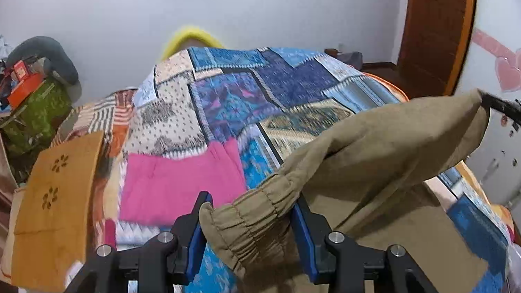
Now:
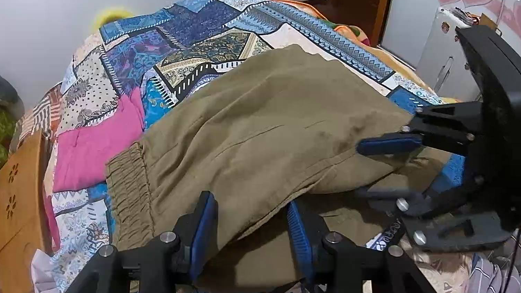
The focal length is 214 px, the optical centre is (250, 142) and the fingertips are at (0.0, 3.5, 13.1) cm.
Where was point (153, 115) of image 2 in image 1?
[255, 181]
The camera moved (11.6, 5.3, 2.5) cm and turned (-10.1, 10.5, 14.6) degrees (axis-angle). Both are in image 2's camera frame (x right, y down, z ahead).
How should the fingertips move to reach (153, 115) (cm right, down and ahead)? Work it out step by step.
Same point in image 1: (255, 181)
Lens distortion: too large to triangulate
Estimated depth ≈ 31.8 cm
Right of the camera ≈ -15.7 cm
Down from the camera ≈ -4.5 cm
From the fingertips = (right, down, depth) - fingertips = (-15.7, -4.5, 31.8) - (0.0, 3.5, 13.1) = (-15.7, -8.0, 18.7) cm
Between the fingers? no
